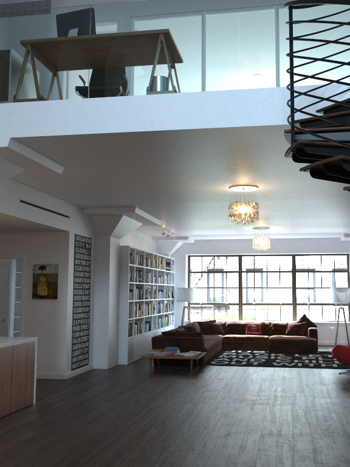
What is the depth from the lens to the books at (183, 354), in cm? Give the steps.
Opposite edges: (175, 355), (194, 353)
True size across the view ~ 37.0 cm
Apparent size = sqrt((194 - 175)**2 + (355 - 353)**2) = 19 px
Focal length ~ 540 px
Depth = focal length * true size / apparent size = 540 * 37.0 / 19 = 1051.6 cm
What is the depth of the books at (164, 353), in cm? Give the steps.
Opposite edges: (153, 353), (174, 353)
True size across the view ~ 39.6 cm
Apparent size = 174 - 153 = 21 px
Depth = focal length * true size / apparent size = 540 * 39.6 / 21 = 1018.3 cm
